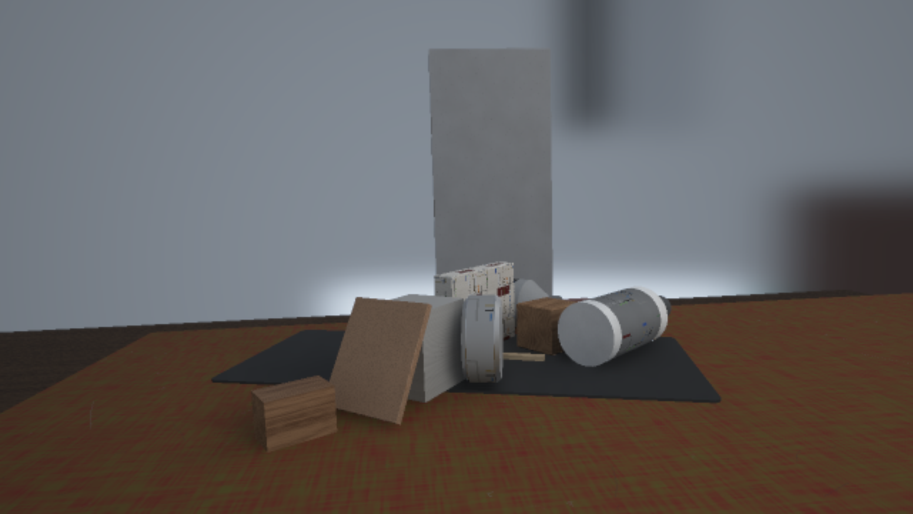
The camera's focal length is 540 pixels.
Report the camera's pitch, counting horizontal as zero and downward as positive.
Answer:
6°
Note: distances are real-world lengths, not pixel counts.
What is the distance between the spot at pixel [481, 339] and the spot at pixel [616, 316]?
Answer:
158mm
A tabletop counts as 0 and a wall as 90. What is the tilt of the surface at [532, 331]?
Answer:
90°
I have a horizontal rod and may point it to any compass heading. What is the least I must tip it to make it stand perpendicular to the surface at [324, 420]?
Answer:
0°
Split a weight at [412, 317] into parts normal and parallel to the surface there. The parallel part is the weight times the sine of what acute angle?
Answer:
60°
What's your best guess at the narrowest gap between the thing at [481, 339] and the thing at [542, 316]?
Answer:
68mm
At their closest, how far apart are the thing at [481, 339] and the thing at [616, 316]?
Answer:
66mm
